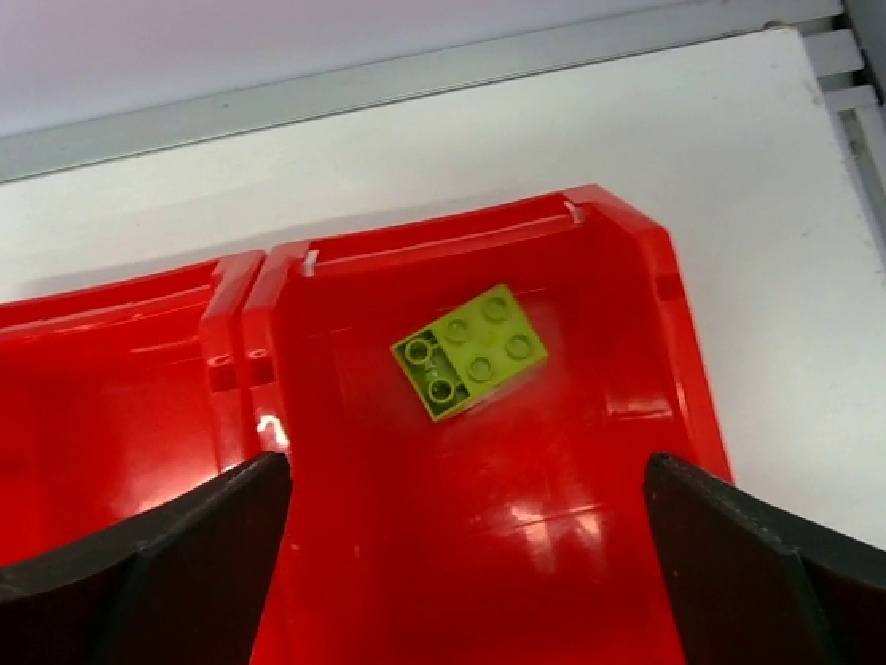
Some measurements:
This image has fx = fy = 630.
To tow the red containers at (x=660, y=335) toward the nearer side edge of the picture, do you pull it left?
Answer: no
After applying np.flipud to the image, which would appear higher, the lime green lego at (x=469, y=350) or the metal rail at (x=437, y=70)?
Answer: the lime green lego
